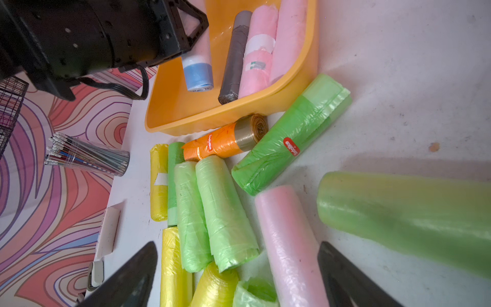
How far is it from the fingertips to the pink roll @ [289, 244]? 8 centimetres
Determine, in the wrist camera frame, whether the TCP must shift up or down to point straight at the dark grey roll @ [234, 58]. up
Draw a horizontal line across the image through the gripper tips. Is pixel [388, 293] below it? yes
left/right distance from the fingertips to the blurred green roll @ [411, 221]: right 12 centimetres
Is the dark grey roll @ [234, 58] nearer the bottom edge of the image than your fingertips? no
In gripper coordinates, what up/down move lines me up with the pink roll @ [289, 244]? down 5 centimetres
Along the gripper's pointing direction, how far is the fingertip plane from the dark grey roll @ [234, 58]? 26 centimetres
